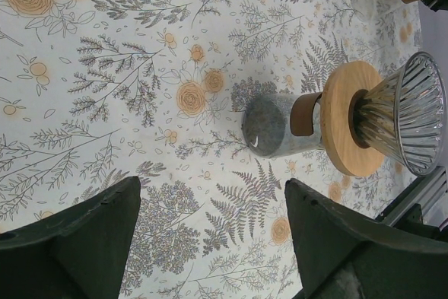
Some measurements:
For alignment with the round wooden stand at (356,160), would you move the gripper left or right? right
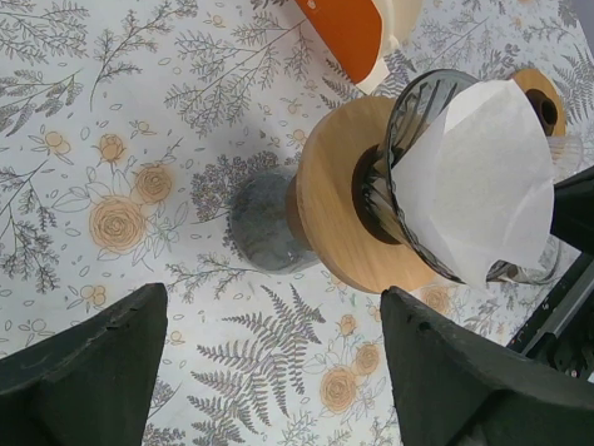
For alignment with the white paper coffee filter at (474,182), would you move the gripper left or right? right
